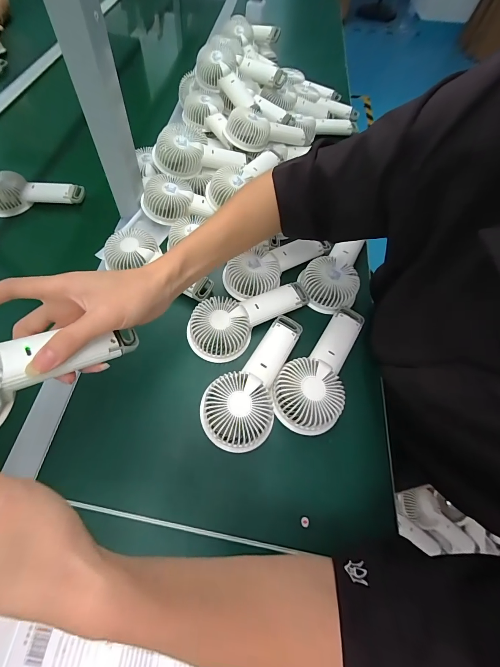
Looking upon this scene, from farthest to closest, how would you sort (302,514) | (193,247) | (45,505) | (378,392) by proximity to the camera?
(378,392) > (302,514) > (193,247) > (45,505)

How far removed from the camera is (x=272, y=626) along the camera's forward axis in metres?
0.235

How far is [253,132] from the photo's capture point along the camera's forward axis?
0.490 m

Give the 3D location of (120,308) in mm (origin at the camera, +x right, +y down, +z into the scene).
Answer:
(-107, -23, 231)

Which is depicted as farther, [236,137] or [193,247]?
[236,137]

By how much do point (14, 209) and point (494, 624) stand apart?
74.0cm

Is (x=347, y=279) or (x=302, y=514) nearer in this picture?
(x=302, y=514)

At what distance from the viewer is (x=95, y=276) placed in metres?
0.242

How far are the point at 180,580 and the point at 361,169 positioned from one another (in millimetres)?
359

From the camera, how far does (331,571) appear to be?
29.7 centimetres

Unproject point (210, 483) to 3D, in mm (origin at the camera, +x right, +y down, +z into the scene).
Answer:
(-51, 169, 379)

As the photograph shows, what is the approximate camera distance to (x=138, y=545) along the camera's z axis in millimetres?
328

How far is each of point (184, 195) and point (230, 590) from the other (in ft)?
1.535

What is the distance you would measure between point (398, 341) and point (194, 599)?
25.7 centimetres

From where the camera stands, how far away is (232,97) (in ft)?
1.701

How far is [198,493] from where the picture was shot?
36.9cm

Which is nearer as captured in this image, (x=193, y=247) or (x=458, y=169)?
(x=458, y=169)

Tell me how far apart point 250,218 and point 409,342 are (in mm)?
206

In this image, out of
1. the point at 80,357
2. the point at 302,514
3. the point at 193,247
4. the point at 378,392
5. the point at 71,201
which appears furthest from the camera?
the point at 71,201

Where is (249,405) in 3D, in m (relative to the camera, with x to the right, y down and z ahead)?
(-0.004, 0.076, 0.358)

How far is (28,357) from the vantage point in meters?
0.210

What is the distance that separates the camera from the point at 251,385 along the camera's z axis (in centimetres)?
37.1

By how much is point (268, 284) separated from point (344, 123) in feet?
1.534
